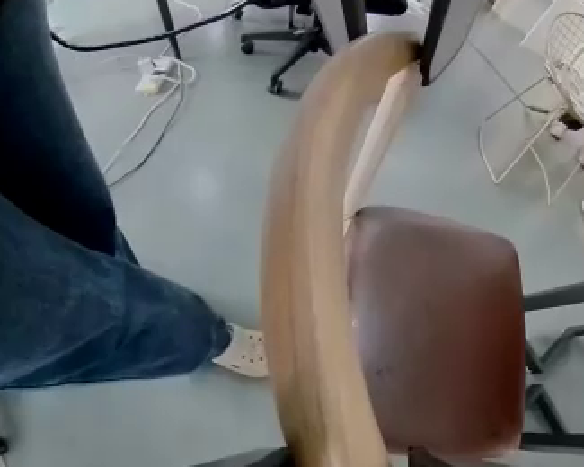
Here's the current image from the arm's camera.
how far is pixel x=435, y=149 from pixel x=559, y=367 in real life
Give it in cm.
104.9 centimetres

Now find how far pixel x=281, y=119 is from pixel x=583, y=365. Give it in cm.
162.0 centimetres

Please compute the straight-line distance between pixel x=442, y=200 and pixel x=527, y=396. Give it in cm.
79.1 centimetres

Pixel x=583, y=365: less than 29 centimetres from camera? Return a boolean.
False

